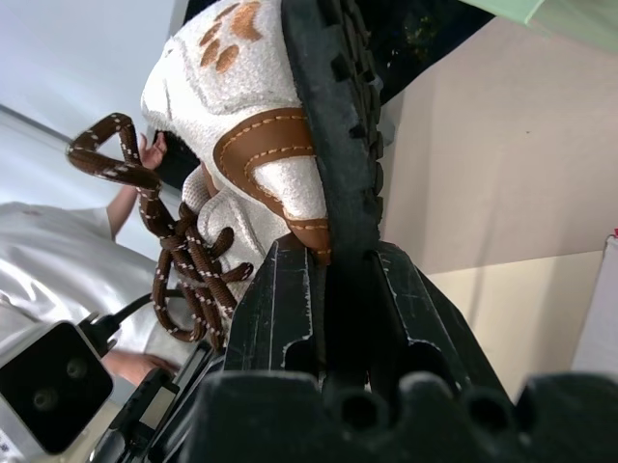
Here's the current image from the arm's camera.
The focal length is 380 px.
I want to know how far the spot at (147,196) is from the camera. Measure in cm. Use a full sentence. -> In camera coordinates, the spot at (147,196) has a depth of 11.5 cm.
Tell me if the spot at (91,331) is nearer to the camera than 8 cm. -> No.
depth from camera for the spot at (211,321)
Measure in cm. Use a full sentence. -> The spot at (211,321) sits 13.2 cm from the camera.
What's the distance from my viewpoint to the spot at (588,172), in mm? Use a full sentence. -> Along the camera's viewing axis, the spot at (588,172) is 294 mm out.
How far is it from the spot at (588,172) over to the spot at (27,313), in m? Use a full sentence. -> Taking depth into account, the spot at (588,172) and the spot at (27,313) are 1.057 m apart.
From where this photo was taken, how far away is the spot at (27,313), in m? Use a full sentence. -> From the lens, the spot at (27,313) is about 0.868 m away.
